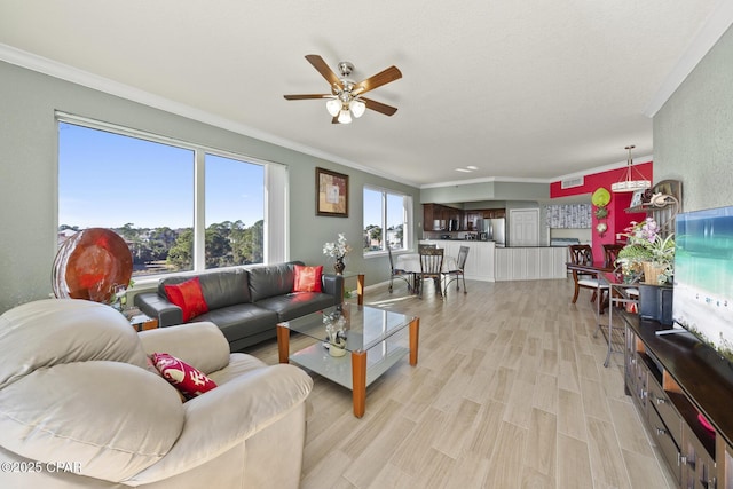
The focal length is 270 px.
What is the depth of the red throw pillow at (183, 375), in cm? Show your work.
Edge pixels: (153, 353), (205, 393)
Actual size ~ 28.6 cm
Size in the image = sqrt((205 - 153)**2 + (393 - 353)**2) = 66 px
Depth = focal length * actual size / size in the image = 270 * 28.6 / 66 = 117.0 cm
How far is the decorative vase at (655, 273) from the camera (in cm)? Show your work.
Edge pixels: (653, 262), (653, 284)
Actual size ~ 16.5 cm
Size in the image = 284 - 262 = 22 px
Depth = focal length * actual size / size in the image = 270 * 16.5 / 22 = 202.5 cm
